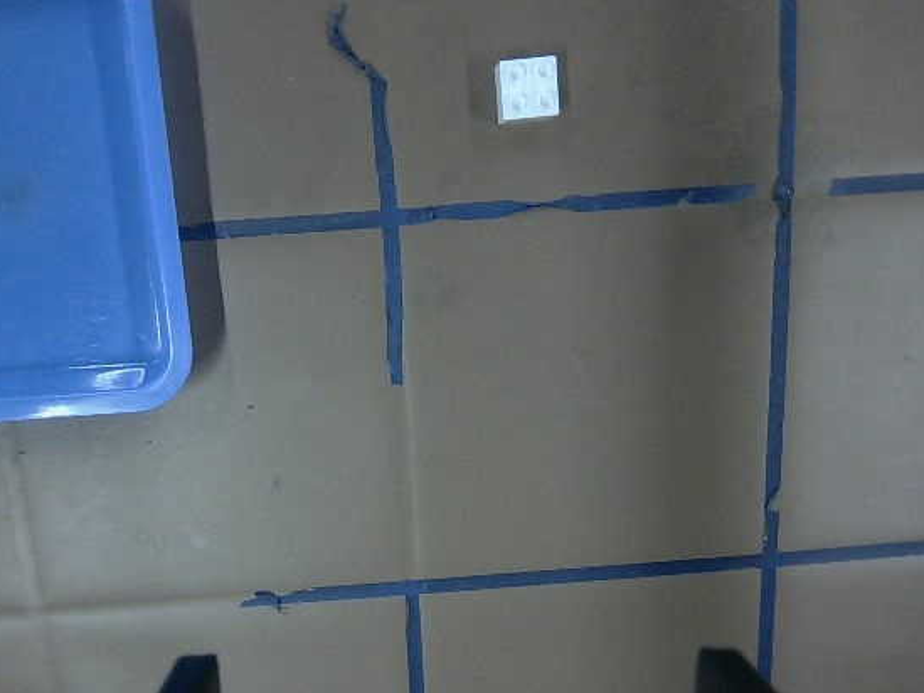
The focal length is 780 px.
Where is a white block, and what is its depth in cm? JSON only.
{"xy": [529, 91], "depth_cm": 43.3}
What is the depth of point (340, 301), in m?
0.476
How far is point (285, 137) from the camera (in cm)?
45.5
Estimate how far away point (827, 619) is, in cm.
53.2
